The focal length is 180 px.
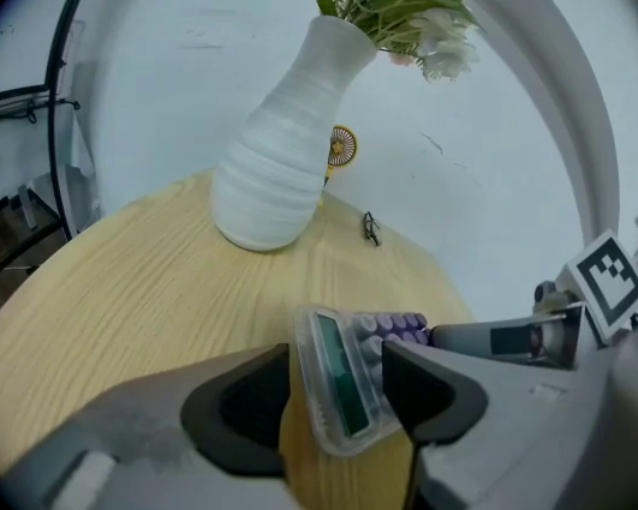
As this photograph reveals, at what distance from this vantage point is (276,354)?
3.17 inches

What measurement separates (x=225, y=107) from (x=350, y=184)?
0.356 metres

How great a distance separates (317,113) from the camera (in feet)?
0.358

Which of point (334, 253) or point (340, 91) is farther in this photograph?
point (334, 253)

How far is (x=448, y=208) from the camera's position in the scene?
42.7 centimetres

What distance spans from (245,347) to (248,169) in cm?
12.0

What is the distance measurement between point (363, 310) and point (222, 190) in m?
0.171

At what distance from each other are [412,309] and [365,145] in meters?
0.358

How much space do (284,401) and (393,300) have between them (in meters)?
0.179

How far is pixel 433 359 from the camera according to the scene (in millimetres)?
58

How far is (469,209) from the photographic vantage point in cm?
41.9

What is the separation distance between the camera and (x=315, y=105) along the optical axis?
0.343 feet

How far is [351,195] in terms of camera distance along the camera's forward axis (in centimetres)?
43.9

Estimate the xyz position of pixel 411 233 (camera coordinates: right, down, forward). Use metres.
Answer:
(0.269, -0.062, 0.485)

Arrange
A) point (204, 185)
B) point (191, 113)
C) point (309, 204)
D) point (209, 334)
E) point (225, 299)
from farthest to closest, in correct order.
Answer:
point (191, 113), point (204, 185), point (309, 204), point (225, 299), point (209, 334)

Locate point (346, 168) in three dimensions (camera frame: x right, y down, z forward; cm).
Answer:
(6.4, -20.7, 40.2)

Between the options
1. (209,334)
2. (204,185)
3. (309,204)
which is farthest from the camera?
(204,185)

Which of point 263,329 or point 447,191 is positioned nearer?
point 263,329

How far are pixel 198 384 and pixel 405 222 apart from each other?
1.721 ft

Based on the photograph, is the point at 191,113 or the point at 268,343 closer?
the point at 268,343

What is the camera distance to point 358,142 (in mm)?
364

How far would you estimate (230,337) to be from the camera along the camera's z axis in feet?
0.341

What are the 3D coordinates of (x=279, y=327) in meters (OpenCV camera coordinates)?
(-0.029, 0.053, 0.126)
